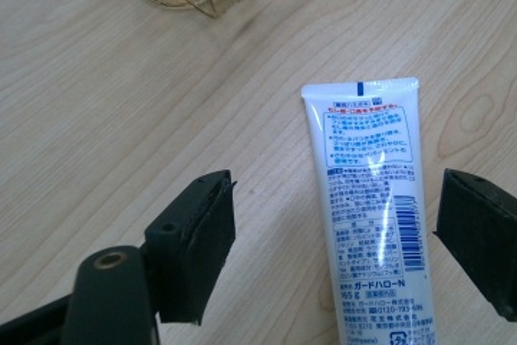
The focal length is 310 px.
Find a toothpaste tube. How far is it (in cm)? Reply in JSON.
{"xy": [362, 114], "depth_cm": 16.3}
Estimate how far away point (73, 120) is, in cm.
17.6
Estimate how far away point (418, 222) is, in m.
0.136
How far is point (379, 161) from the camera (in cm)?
14.4
